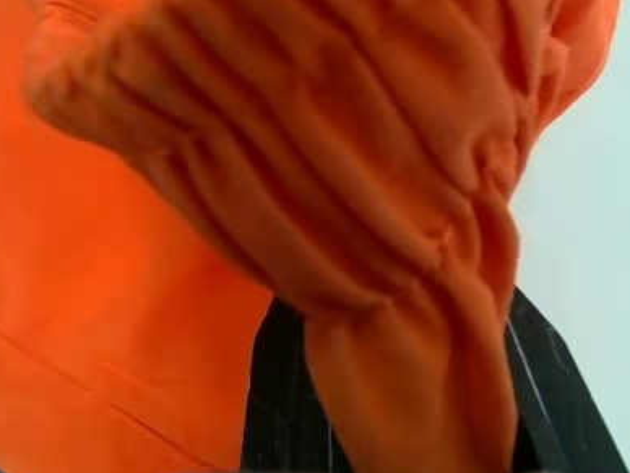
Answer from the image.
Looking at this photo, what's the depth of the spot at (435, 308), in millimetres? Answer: 62 millimetres
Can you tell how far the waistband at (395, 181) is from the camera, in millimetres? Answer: 61 millimetres
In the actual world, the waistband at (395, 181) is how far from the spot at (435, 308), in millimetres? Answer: 13 millimetres
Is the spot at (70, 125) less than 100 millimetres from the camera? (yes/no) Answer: yes
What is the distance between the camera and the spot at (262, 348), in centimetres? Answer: 6.8 centimetres
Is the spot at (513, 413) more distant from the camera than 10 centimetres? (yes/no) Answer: no
